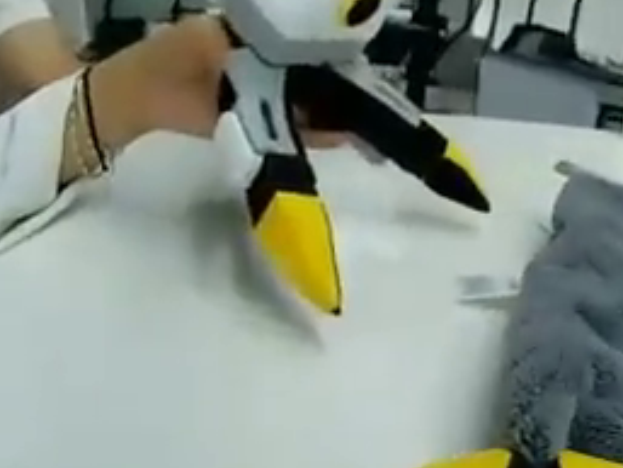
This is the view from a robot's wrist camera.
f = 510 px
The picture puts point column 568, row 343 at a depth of 14 cm.
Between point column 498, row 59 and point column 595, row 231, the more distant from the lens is point column 498, row 59.
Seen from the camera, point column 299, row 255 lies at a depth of 21 cm.
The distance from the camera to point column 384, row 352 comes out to 21 cm.
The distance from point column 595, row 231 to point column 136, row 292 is 23 cm.
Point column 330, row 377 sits 19 cm from the camera.
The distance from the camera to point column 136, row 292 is 24 cm.
